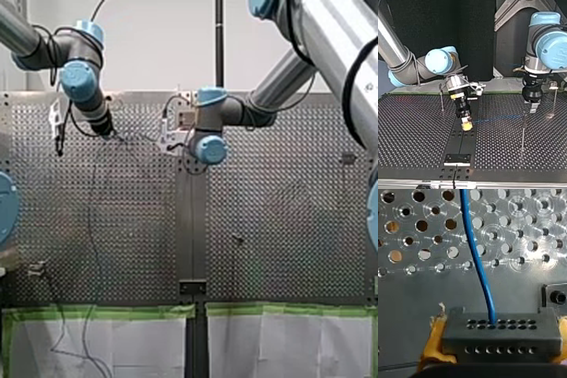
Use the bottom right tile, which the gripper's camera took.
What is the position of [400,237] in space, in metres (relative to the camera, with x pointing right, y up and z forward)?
(-0.049, 0.032, 0.231)

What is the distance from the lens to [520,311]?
25.1cm

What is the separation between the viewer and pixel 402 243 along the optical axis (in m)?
0.232

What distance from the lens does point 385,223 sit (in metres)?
0.229

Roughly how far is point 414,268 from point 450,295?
32 millimetres

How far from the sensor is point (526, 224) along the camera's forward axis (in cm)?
24.2

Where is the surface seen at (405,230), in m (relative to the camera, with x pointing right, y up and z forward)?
(-0.046, 0.036, 0.231)

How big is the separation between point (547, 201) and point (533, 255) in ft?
0.134

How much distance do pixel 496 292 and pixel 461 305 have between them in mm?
28

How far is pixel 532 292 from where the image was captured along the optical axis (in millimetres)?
251

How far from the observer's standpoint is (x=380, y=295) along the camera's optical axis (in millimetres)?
235

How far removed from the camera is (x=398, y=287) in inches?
9.29

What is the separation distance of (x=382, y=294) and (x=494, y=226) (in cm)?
9.2

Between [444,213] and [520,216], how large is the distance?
5.6 cm

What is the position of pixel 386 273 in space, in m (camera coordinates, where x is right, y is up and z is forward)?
(-0.060, 0.007, 0.234)

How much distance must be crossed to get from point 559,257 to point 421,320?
11.5cm

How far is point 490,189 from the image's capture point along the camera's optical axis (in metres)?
0.235

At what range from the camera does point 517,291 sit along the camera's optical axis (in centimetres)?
24.9
